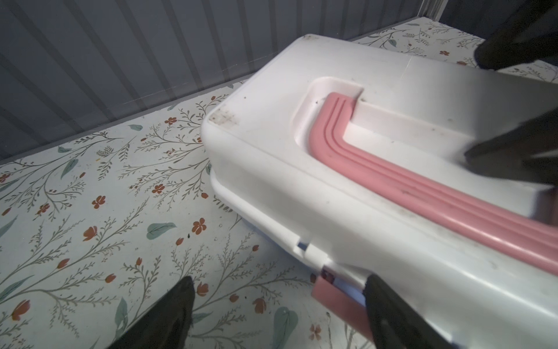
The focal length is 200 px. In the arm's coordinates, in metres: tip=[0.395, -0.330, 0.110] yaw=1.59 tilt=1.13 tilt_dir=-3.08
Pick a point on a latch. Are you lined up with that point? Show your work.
Latch: pixel (335, 299)
Where the gripper would land if lowered straight down: (287, 310)
Offset right in the image ≈ 0.029 m
Offset up in the image ≈ -0.003 m
Image right, in the arm's axes = (cos(yaw), sin(yaw)) = (cos(1.59), sin(1.59)) = (-0.019, 1.000)
Image up, in the arm's axes = (-sin(yaw), cos(yaw)) = (-1.000, -0.019)
Move = offset right × image right + offset up × image up = 0.029 × (-0.019, 1.000) + (-0.003) × (-1.000, -0.019) = (0.002, 0.029) m
New position = tip + move = (0.395, -0.330) + (0.002, 0.029) = (0.397, -0.301) m
Length of the move = √(0.002² + 0.029²) = 0.029 m
Lined up (within 0.02 m)? 0.029 ≥ 0.02, so no
